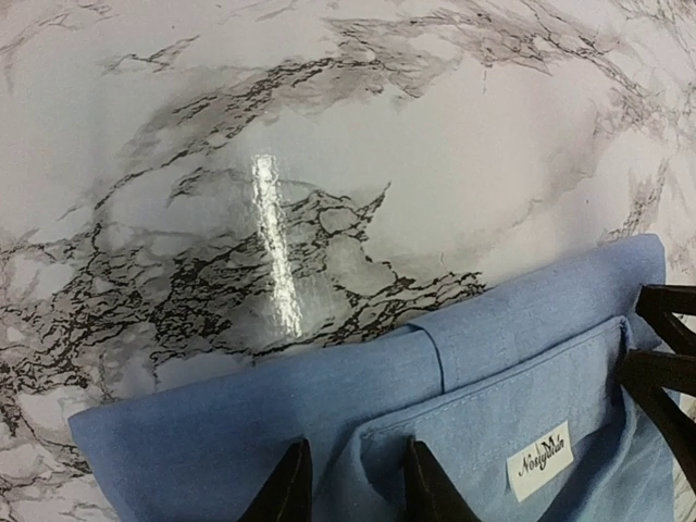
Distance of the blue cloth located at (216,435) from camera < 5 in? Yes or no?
yes
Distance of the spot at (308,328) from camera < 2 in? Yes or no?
no
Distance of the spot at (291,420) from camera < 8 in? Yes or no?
yes
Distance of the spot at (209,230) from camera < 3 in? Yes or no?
no
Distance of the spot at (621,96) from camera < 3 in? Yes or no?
no
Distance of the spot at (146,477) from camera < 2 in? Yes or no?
no
